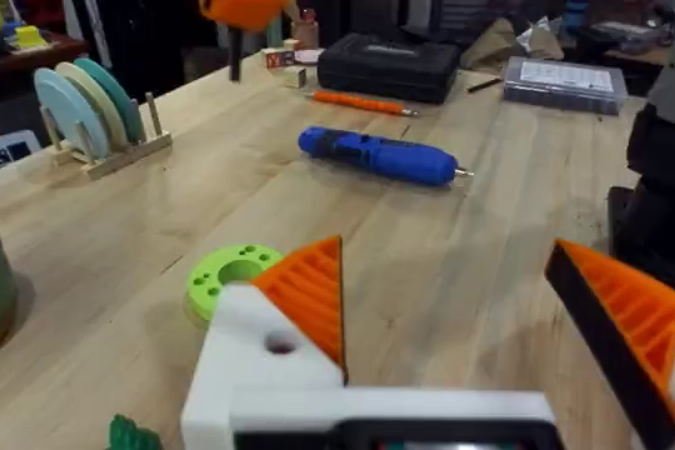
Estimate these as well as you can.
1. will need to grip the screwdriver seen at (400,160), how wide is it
The screwdriver seen at (400,160) has a width of 1.7 inches.
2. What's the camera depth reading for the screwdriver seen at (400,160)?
The estimated depth of the screwdriver seen at (400,160) from the camera is 21.4 inches.
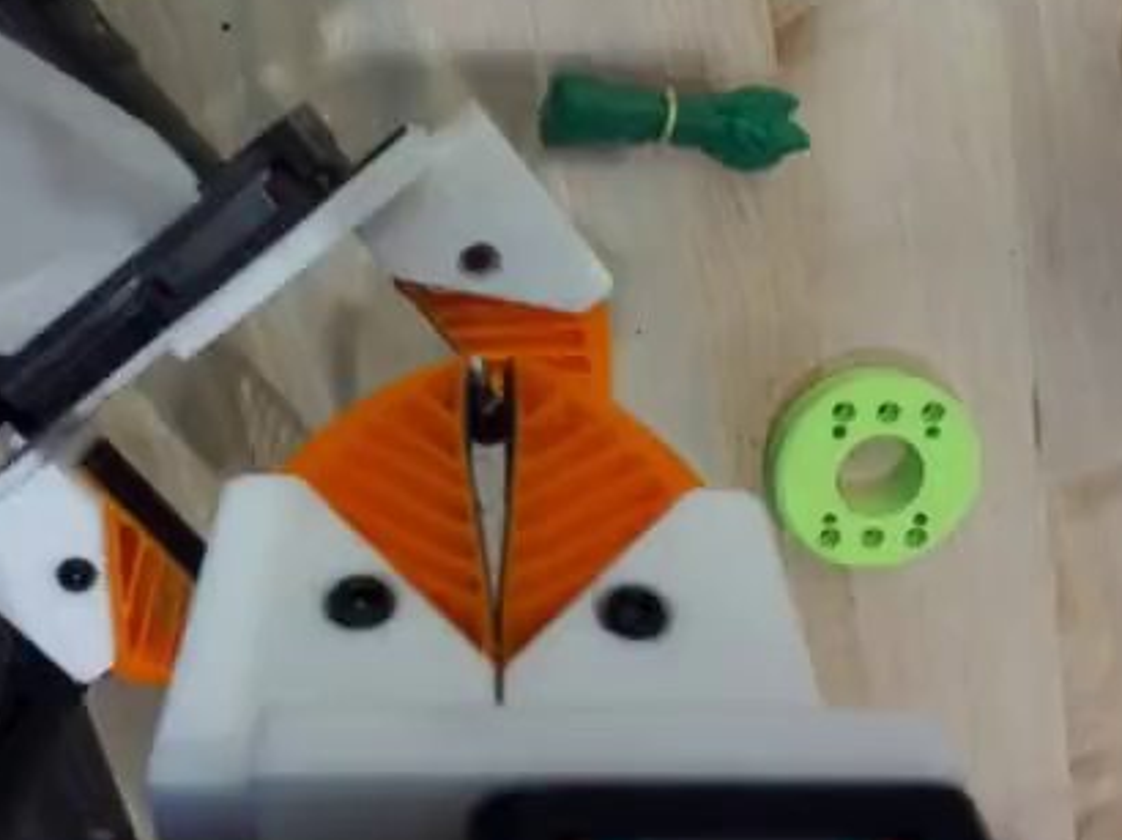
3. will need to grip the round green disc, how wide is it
The round green disc has a width of 3.6 inches.
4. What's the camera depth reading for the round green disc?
The estimated depth of the round green disc from the camera is 17.4 inches.
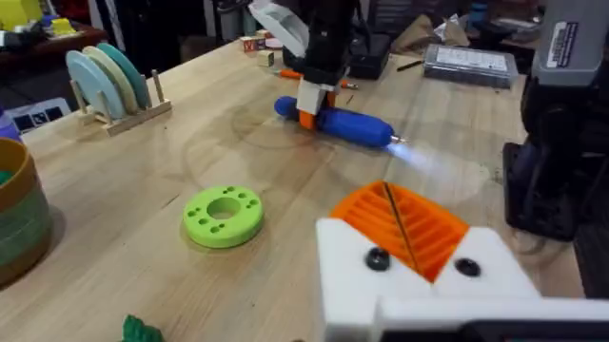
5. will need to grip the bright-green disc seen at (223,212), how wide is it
The bright-green disc seen at (223,212) has a width of 3.3 inches.
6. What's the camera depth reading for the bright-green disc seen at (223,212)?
The estimated depth of the bright-green disc seen at (223,212) from the camera is 16.2 inches.
